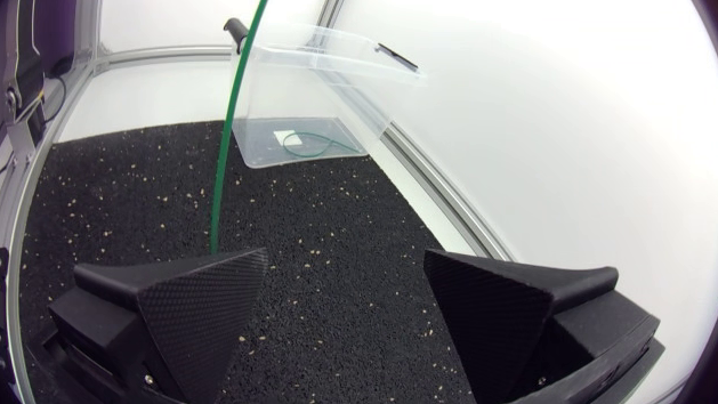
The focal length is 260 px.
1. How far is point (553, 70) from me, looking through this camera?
Close to 28.7cm.
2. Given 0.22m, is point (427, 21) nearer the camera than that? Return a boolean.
false
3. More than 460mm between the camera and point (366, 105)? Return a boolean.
false
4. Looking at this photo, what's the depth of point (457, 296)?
7.5cm or so.
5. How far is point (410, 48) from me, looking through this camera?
It's 50.1cm away.
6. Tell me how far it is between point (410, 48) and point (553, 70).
That's roughly 32.1cm.
